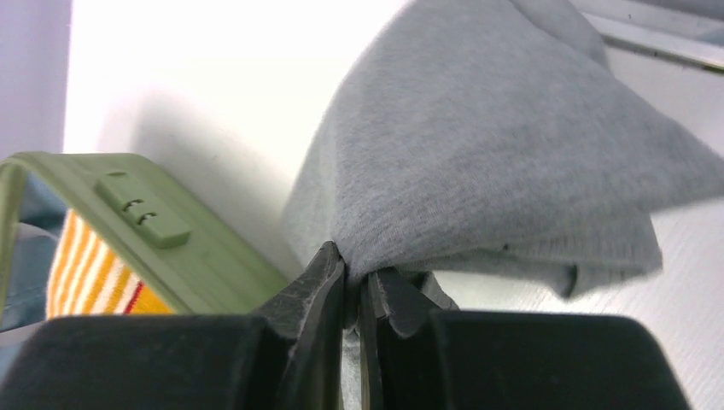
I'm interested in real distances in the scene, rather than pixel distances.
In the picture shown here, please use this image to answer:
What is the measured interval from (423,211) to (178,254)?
0.725 feet

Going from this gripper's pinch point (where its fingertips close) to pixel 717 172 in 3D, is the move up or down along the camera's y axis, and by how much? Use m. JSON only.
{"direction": "up", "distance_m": 0.033}

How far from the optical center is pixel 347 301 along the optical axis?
4.45 inches

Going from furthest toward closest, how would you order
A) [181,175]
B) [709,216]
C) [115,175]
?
[181,175] → [115,175] → [709,216]

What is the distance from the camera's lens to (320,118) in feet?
1.00

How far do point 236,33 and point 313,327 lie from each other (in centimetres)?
33.1

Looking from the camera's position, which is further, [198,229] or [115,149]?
[115,149]

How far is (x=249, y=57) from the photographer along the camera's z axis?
32.6 cm

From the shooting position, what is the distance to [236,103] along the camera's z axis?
1.117 feet

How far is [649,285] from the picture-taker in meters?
0.23

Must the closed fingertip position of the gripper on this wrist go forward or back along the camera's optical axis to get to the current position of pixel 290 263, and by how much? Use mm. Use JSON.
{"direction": "forward", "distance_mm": 193}

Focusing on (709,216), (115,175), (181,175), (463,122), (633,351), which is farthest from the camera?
(181,175)

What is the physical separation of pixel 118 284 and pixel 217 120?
0.17 metres

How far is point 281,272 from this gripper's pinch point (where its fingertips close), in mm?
212

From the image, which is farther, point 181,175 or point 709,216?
point 181,175

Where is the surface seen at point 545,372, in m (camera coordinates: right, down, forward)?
(0.015, 0.014, 0.030)

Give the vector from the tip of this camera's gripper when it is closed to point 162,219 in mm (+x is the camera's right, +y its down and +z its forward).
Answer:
(-148, -7, 133)

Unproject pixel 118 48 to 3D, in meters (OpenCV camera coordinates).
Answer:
(-0.260, -0.168, 0.395)

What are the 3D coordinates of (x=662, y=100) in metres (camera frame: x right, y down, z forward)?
(0.176, -0.060, 0.212)

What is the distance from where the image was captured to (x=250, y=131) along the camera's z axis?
338 millimetres

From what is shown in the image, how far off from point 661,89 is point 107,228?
365 mm

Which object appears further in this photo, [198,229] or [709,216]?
[198,229]

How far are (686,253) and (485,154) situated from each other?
177mm

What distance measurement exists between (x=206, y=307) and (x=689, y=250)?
30.3cm

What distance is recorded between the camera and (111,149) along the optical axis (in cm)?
42.5

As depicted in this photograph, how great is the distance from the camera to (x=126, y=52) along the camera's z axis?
39.0 centimetres

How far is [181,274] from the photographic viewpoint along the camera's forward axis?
258 mm
